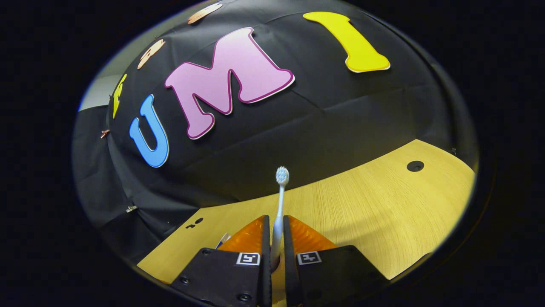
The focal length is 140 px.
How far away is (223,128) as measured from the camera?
0.362 metres

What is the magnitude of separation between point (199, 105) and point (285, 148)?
0.954ft

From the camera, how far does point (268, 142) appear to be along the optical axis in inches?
14.68

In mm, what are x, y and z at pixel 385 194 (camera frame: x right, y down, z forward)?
(243, 91, 212)

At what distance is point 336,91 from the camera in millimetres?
276

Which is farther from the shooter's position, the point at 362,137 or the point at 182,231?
the point at 182,231

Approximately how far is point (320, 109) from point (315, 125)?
47 mm

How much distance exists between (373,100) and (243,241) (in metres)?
0.422

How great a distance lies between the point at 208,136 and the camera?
14.93 inches

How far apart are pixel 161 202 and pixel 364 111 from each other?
3.452ft

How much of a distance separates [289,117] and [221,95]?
193 mm

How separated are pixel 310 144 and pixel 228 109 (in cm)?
24.7

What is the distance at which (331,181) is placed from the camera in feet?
1.273

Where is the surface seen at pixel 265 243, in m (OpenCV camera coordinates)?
(-0.006, 0.074, 0.085)

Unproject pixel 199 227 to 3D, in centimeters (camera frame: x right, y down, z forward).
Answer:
(-32.0, 34.0, 45.4)

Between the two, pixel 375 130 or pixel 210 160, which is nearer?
pixel 375 130

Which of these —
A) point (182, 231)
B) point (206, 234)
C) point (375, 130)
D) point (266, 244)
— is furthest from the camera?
point (182, 231)

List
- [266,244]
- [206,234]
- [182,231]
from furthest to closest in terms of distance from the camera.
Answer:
[182,231]
[206,234]
[266,244]

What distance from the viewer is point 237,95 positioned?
0.311 metres

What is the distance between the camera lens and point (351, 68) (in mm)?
233

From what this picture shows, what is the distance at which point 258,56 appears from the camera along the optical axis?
0.833 feet

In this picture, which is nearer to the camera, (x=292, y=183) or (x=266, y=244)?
(x=266, y=244)

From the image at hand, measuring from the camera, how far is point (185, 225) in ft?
1.660
